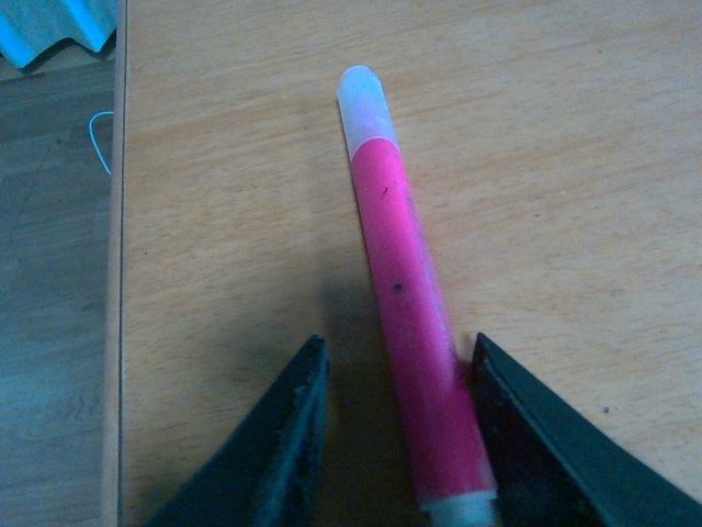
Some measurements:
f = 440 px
Q1. Pick the nearer of point (582, 228) and point (308, 123).
A1. point (582, 228)

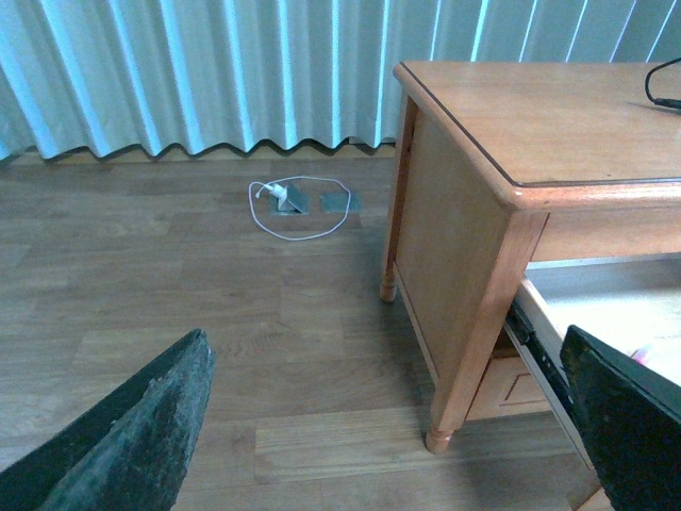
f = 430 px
Q2. Pick the nearer of point (122, 60) and point (521, 144).
A2. point (521, 144)

